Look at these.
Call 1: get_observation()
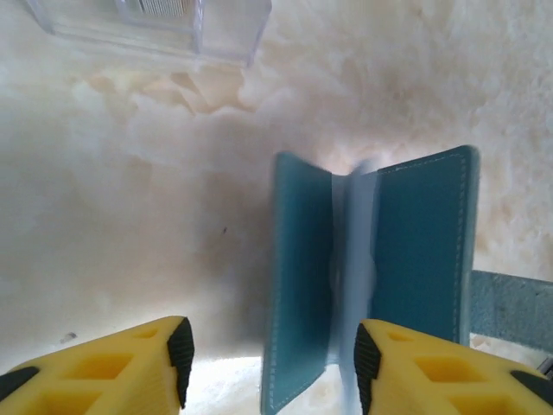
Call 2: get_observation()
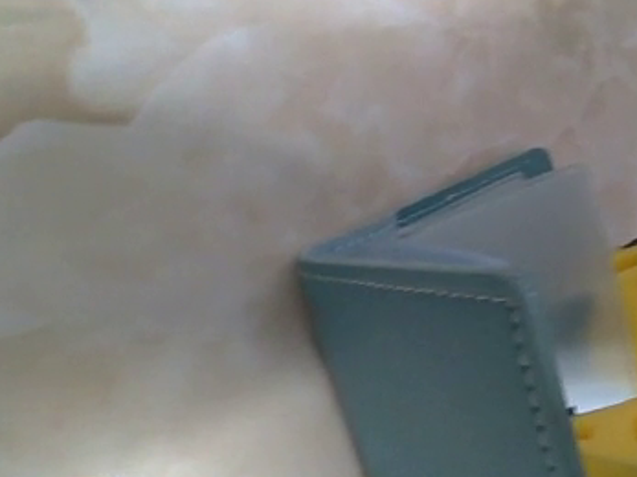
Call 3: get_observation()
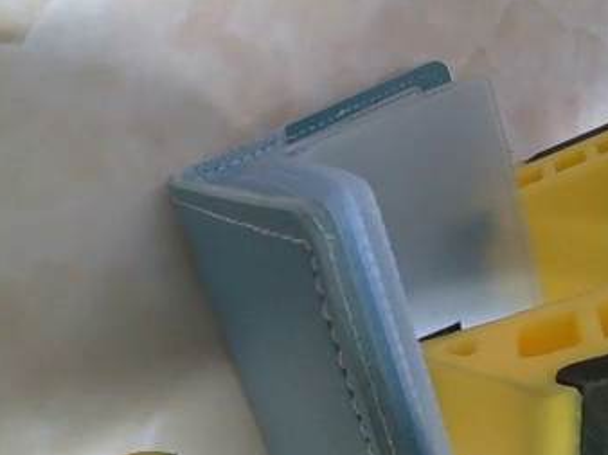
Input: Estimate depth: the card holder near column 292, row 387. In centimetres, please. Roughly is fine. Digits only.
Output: 12
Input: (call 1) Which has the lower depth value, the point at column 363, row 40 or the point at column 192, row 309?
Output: point at column 192, row 309
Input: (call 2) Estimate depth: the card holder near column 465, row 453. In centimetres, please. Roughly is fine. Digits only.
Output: 12
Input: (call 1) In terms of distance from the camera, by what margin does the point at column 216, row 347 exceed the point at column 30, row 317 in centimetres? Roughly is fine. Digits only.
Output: 4
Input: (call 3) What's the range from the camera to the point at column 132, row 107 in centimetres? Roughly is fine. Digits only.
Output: 13
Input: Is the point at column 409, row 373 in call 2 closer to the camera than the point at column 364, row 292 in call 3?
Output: nope
